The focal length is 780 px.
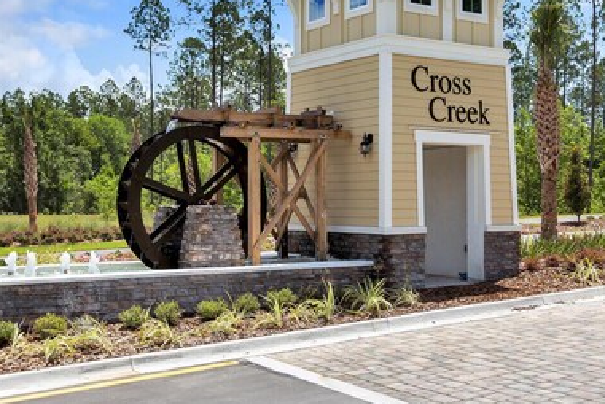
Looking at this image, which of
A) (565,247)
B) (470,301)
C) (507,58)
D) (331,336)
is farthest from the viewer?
(565,247)

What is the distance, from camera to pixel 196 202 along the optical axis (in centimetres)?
1487

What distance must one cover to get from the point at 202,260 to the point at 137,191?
2.00 m

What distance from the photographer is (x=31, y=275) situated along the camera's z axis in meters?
11.5

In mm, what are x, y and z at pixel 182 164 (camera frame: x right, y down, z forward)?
(-2385, -745, 15505)

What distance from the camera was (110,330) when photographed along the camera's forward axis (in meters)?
10.5

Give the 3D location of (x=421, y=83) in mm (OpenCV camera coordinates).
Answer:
(2158, -2158, 14087)

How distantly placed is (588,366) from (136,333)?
18.3 ft

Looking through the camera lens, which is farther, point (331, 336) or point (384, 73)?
point (384, 73)

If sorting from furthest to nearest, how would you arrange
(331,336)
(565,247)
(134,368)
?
(565,247) → (331,336) → (134,368)

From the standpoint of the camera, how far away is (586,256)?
16490 mm

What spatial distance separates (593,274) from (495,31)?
203 inches

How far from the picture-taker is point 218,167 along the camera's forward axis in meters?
15.4

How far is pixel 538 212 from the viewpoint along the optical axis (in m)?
44.8

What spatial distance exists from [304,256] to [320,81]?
11.3ft

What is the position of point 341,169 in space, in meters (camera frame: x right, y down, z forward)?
(0.73, -0.61, 14.46)

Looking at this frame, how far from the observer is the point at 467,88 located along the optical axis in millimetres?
14661

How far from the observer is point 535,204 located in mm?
44986

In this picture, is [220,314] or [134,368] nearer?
[134,368]

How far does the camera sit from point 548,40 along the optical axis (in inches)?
899

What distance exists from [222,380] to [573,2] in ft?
157

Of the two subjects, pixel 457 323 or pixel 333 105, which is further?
pixel 333 105

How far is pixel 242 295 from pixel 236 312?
71cm
